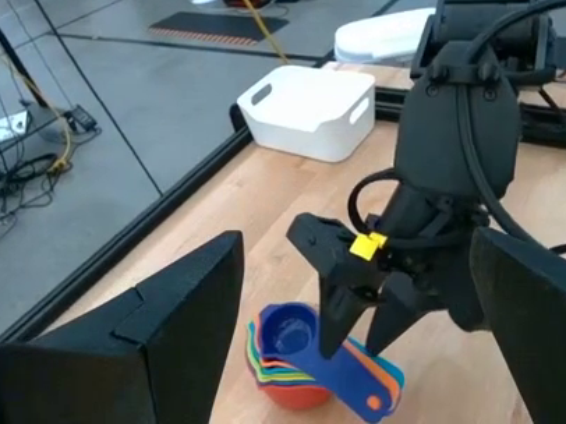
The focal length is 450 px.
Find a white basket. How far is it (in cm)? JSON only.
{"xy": [307, 108], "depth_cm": 78.1}
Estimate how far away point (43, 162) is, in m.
2.566
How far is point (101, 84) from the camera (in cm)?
334.8
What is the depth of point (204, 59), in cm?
336.0
